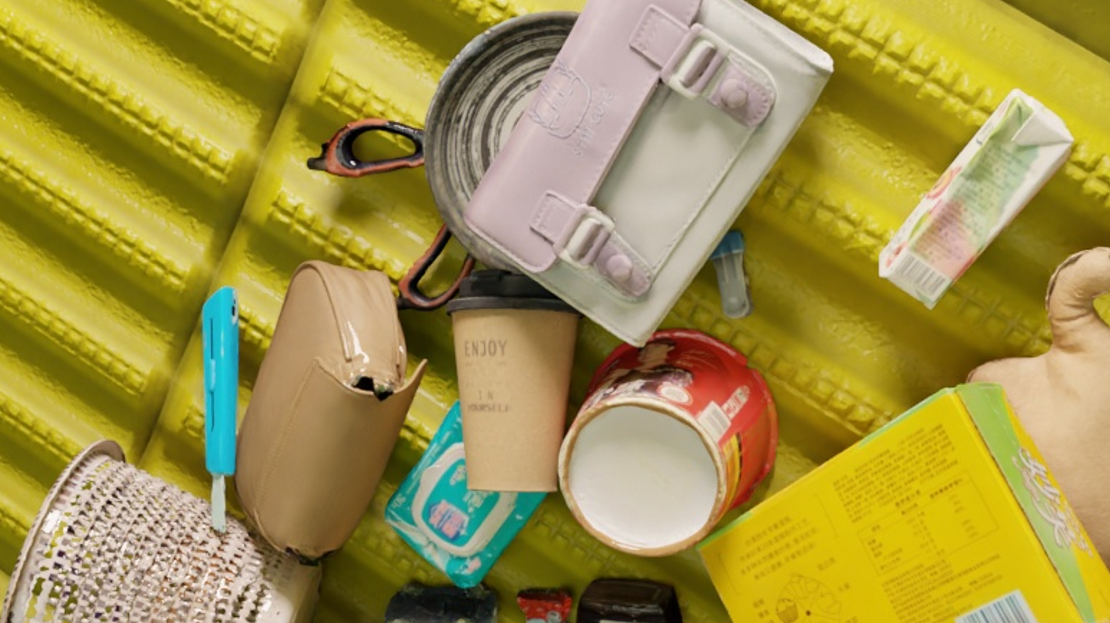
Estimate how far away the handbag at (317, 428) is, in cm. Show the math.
Edges: (377, 271), (277, 549)
True span across the view ≈ 20.9 cm
Apparent span = √((377 - 277)² + (549 - 271)²) = 295 px
Focal length ≈ 1320 px
Distance from the camera = focal length × true span / apparent span = 1320 × 20.9 / 295 = 93.5 cm
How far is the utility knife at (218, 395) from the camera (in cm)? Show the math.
Edges: (221, 288), (219, 533)
True span across the view ≈ 18.2 cm
Apparent span = √((221 - 219)² + (533 - 288)²) = 245 px
Distance from the camera = focal length × true span / apparent span = 1320 × 18.2 / 245 = 98.1 cm
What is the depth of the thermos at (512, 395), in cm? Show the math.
Edges: (513, 273), (508, 492)
True span across the view ≈ 14.5 cm
Apparent span = √((513 - 508)² + (492 - 273)²) = 219 px
Distance from the camera = focal length × true span / apparent span = 1320 × 14.5 / 219 = 87.4 cm
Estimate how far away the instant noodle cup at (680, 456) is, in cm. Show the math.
Edges: (666, 329), (666, 556)
True span across the view ≈ 14.9 cm
Apparent span = 556 - 329 = 227 px
Distance from the camera = focal length × true span / apparent span = 1320 × 14.9 / 227 = 86.6 cm
